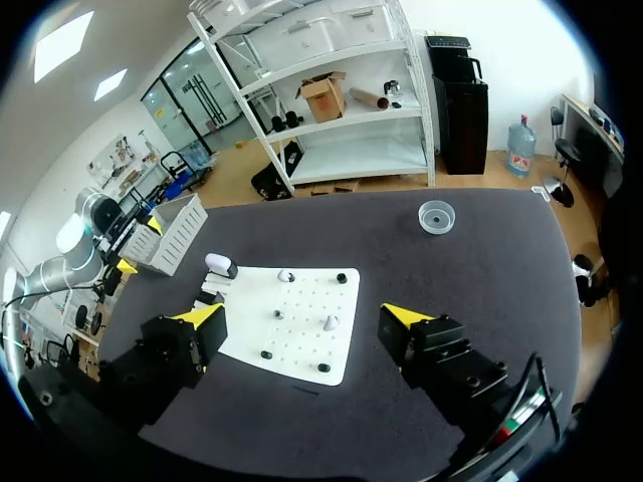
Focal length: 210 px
Which one is deeper in the image, the board at pixel [302, 336] or pixel [250, 237]?

Pixel [250, 237]

How far away from the viewer does pixel [350, 356] sit in centimetres?

Approx. 22.0cm

How far is pixel [173, 96] away from pixel [350, 356] in centimetres?

Approx. 461.0cm

